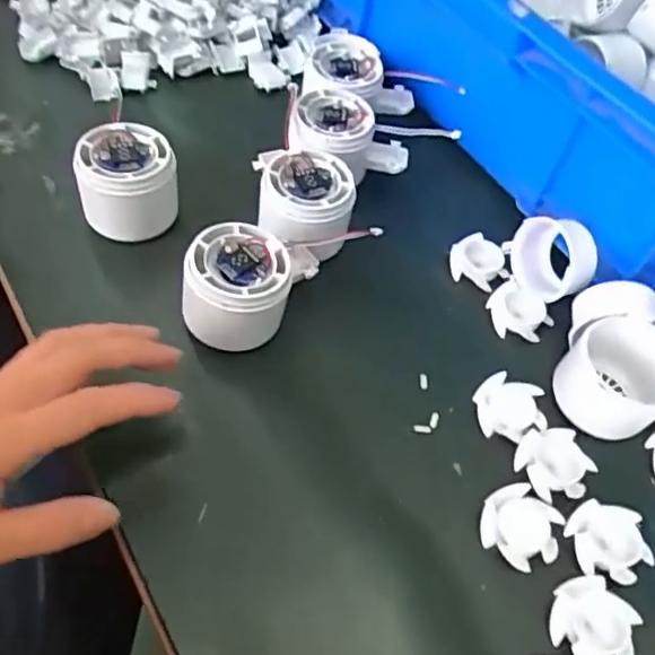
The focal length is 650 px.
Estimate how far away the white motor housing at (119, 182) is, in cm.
40.5
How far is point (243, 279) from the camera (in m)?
0.340
